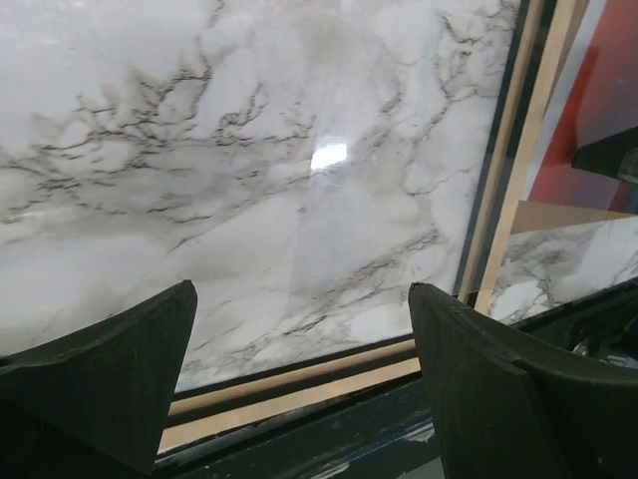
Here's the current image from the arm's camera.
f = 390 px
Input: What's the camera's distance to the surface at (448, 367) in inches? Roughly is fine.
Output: Roughly 4 in from the viewpoint.
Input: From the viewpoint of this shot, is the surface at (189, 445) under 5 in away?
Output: no
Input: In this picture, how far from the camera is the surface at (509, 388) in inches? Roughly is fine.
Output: That's 3 in.
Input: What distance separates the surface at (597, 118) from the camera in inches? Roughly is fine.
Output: It's about 11 in away.
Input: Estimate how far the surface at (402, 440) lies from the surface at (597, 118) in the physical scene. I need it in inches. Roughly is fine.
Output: Around 12 in, point to point.
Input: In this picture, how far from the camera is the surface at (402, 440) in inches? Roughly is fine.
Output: Looks like 14 in.
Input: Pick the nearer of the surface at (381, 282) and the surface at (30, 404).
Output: The surface at (30, 404).
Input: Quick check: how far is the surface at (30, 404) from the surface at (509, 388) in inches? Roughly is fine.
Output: Approximately 3 in.
